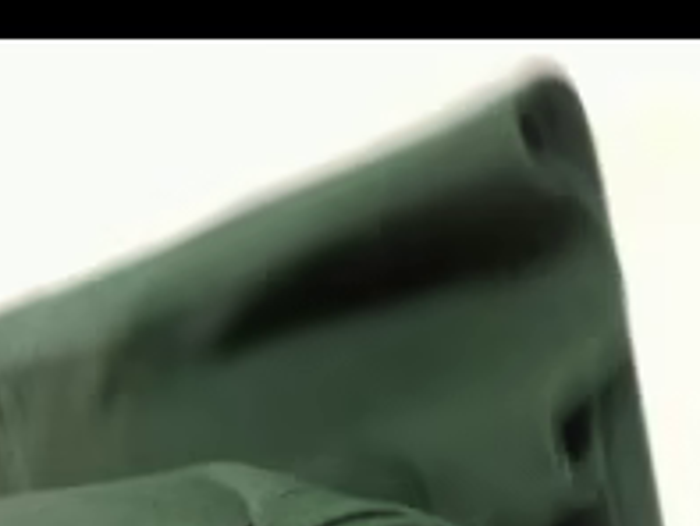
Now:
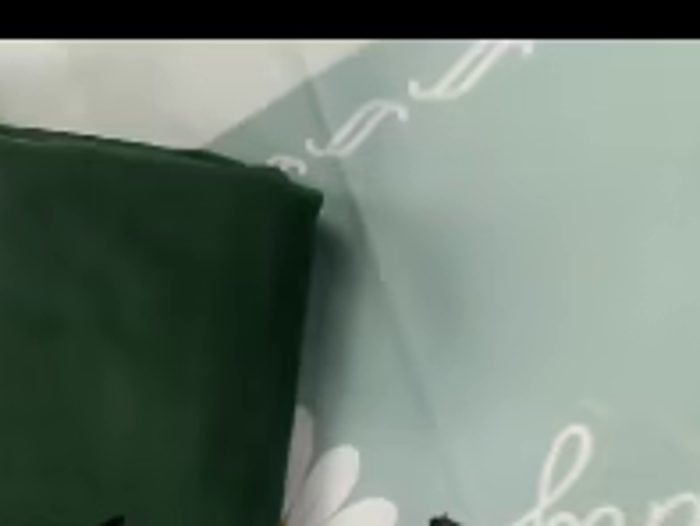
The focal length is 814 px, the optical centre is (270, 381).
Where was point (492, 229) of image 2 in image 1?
out of view
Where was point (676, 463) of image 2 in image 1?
out of view
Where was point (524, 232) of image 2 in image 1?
out of view
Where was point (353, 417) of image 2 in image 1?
out of view
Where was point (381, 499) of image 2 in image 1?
out of view
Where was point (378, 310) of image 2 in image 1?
out of view
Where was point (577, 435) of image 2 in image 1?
out of view
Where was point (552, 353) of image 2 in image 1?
out of view
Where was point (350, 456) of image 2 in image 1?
out of view
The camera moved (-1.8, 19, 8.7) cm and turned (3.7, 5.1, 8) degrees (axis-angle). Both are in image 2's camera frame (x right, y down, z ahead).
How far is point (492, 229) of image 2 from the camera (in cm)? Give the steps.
Match in image 1: out of view, so can't triangulate
Depth by eye ≈ 21.2 cm
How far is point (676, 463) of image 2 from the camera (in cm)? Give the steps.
Match in image 1: out of view, so can't triangulate
Depth by eye ≈ 19.8 cm
